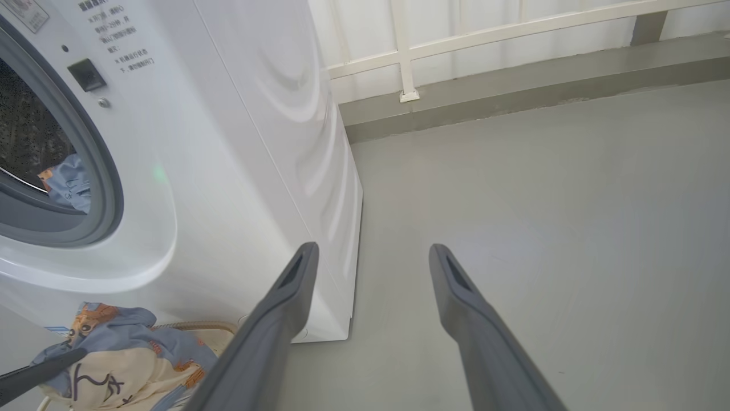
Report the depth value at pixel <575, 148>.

About 616 mm.

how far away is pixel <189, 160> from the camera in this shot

About 221 mm.

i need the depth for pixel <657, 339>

About 314 mm.

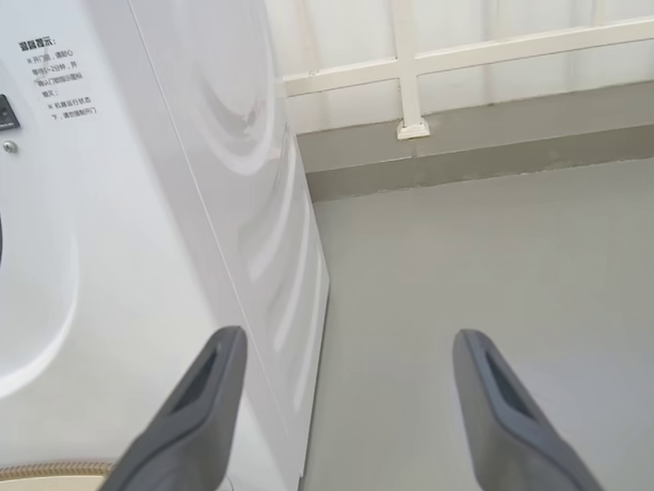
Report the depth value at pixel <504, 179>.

About 931 mm.

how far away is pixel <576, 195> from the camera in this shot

About 843 mm.

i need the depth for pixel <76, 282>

About 356 mm.

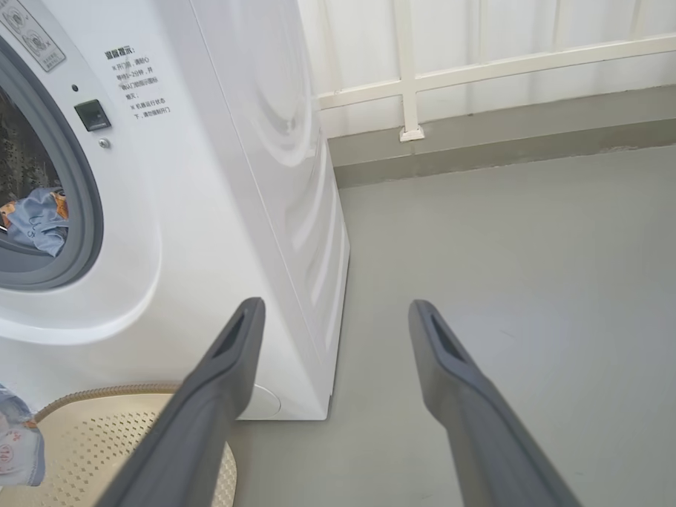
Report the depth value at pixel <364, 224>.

About 804 mm.

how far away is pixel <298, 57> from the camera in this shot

About 466 mm.

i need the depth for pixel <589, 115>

About 856 mm.

